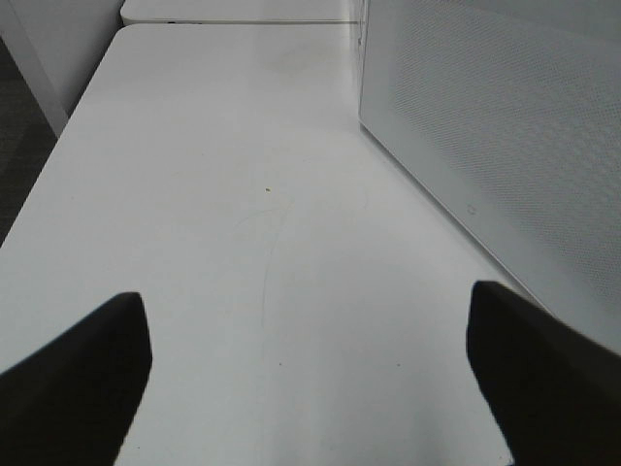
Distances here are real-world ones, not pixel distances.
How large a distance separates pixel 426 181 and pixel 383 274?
0.12 m

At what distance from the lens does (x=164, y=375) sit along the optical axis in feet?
1.21

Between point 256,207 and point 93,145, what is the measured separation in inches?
8.44

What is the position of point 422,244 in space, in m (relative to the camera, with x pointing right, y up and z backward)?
(0.105, -0.030, -0.444)

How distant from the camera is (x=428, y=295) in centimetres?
40.8

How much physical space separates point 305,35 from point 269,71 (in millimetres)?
100

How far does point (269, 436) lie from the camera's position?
33.7 centimetres

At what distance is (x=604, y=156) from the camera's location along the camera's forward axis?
29.1 cm

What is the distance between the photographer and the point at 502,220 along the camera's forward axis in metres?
0.40

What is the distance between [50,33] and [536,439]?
2.102ft

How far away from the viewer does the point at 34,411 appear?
2.90 inches

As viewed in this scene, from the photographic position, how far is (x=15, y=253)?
0.45 meters

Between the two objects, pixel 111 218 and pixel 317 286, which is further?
pixel 111 218

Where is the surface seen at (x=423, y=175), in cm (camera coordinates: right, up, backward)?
(11.5, 3.7, -48.0)

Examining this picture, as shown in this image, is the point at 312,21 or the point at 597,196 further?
the point at 312,21

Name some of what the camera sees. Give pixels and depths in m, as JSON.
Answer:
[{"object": "matte white bench", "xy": [243, 195], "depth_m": 0.489}]

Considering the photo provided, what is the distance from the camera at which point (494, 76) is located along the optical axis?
344mm

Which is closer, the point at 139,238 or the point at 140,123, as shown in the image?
the point at 139,238
